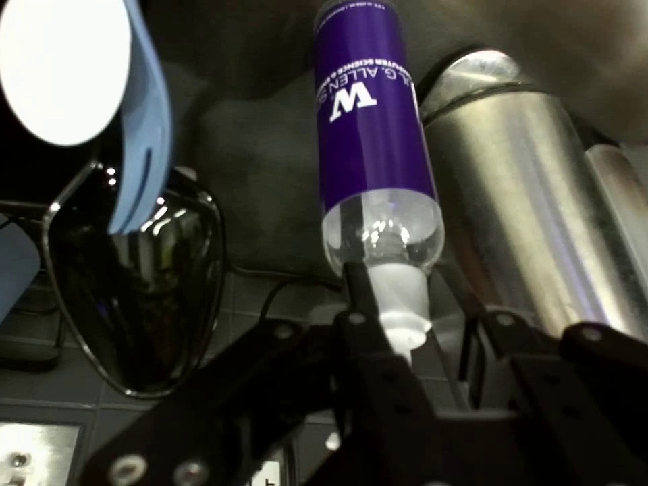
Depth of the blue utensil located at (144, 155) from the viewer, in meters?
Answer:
I'd estimate 0.14 m.
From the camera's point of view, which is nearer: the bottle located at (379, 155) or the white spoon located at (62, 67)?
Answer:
The white spoon, by the look of it.
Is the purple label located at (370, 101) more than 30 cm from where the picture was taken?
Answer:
no
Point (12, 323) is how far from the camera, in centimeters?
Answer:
The camera is 37 cm from point (12, 323).
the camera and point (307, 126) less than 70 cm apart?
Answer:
yes
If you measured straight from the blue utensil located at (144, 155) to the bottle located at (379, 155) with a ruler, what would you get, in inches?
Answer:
Around 3 in.
